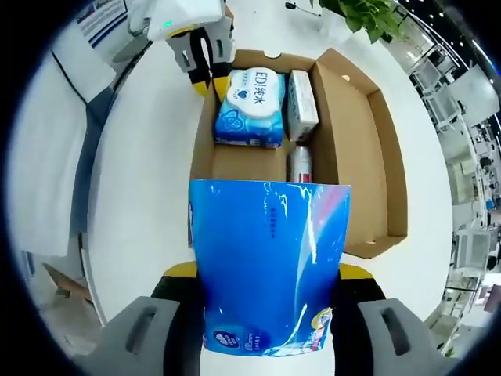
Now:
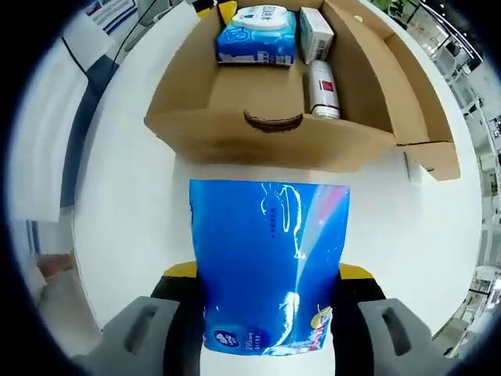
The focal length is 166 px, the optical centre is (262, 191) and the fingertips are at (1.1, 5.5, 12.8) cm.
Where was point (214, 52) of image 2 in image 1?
[212, 134]
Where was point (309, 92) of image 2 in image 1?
[290, 178]
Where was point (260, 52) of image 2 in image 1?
[252, 139]
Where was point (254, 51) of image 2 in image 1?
[247, 138]
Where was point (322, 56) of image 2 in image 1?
[305, 136]
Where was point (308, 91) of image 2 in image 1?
[290, 177]
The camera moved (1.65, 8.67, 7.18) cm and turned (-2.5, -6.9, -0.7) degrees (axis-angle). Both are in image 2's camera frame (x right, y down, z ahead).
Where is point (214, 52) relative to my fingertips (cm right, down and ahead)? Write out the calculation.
Match in image 1: (212, 134)
Lens distortion: too large to triangulate
Depth ≈ 14.6 cm
Right of the camera ≈ -5.9 cm
Down from the camera ≈ -17.3 cm
From the fingertips = (right, down, depth) - fingertips = (-5.9, -17.3, 14.6) - (1.1, 5.5, 12.8) = (-7.0, -22.8, 1.8) cm
If I closed now, would that point be between the fingertips? no
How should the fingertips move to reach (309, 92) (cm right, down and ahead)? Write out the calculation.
Match in image 1: (290, 178)
Lens distortion: too large to triangulate
Depth ≈ 16.0 cm
Right of the camera ≈ 5.4 cm
Down from the camera ≈ -11.4 cm
From the fingertips = (right, down, depth) - fingertips = (5.4, -11.4, 16.0) - (1.1, 5.5, 12.8) = (4.3, -16.9, 3.2) cm
If I closed now, would that point be between the fingertips? no
